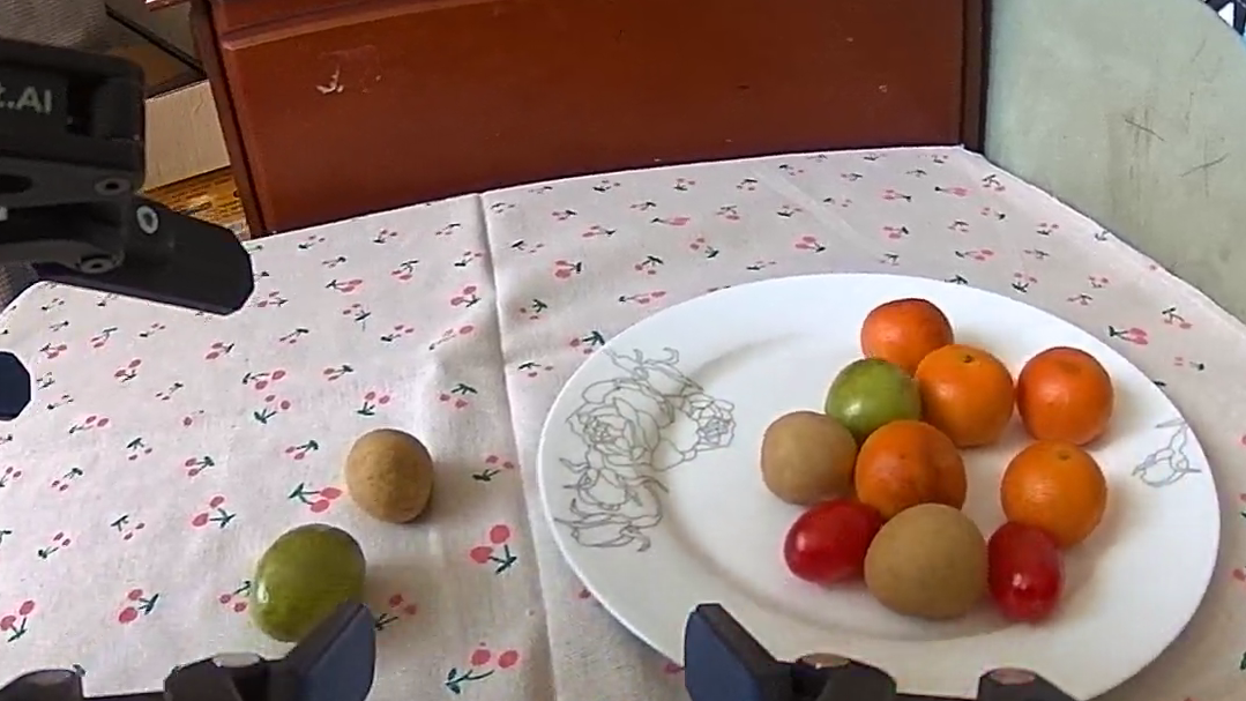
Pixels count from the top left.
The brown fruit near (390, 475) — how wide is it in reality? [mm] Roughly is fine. 27
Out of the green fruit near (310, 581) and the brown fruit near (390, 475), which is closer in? green fruit
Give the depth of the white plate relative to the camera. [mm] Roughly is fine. 165
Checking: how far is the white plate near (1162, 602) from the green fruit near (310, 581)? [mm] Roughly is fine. 217
